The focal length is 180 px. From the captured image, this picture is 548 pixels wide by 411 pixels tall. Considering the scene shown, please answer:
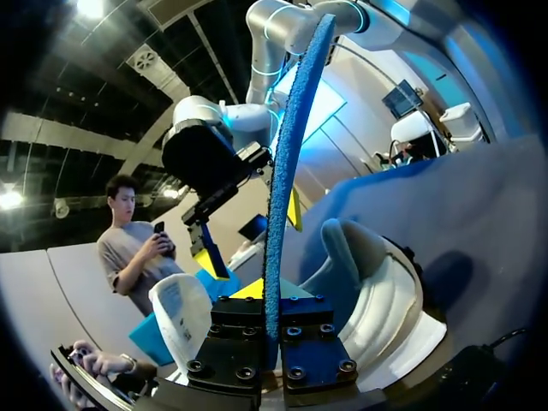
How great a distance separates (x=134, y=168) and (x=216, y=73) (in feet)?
11.626

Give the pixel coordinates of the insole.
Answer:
[287, 171]

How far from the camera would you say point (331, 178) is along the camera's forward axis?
2065 millimetres

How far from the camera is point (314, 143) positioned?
79.29 inches

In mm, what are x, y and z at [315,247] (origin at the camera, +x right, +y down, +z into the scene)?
(107, 94, 440)

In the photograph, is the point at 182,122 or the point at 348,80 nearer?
the point at 182,122

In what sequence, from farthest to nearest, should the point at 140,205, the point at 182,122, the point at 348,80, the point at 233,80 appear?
the point at 140,205 → the point at 233,80 → the point at 348,80 → the point at 182,122

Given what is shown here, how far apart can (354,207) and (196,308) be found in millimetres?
452

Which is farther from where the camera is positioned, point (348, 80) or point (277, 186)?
point (348, 80)

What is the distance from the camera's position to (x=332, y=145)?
78.03 inches

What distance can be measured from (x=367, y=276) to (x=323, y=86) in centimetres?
186.7

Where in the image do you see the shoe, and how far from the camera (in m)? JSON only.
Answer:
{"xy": [377, 292], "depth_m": 0.067}

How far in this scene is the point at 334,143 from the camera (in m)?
1.971

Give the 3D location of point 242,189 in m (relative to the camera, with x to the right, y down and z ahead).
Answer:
(-0.399, -0.266, 2.387)

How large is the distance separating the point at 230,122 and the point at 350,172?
6.538ft

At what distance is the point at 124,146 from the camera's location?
3.213 meters

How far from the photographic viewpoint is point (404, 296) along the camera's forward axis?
0.062 meters

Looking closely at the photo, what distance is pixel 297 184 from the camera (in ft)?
7.187

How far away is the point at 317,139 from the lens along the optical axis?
1.997 meters
